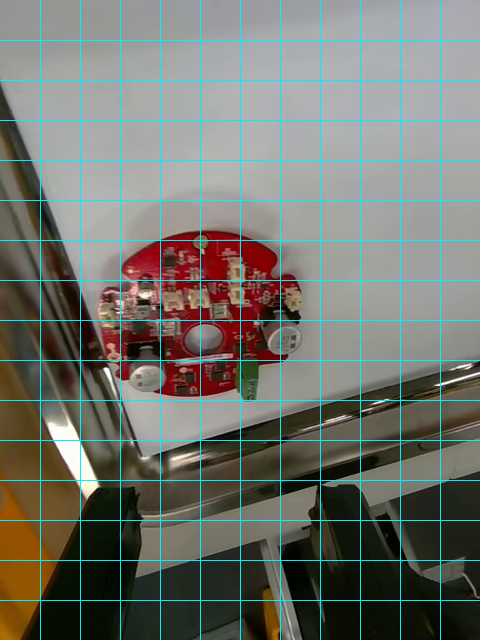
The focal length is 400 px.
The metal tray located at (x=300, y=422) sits 23.2 cm from the camera.
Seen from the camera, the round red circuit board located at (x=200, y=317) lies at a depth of 18.3 cm.
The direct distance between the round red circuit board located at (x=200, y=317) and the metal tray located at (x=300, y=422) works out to 9.4 cm.
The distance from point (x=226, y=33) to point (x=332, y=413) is 19.3 cm.
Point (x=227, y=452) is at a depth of 22.6 cm.
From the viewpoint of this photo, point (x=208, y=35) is 14.6 cm away.
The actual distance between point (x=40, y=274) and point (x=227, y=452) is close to 13.6 cm.
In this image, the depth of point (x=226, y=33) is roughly 14.7 cm.
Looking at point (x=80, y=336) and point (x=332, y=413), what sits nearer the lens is point (x=80, y=336).
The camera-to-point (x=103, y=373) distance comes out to 19.2 cm.
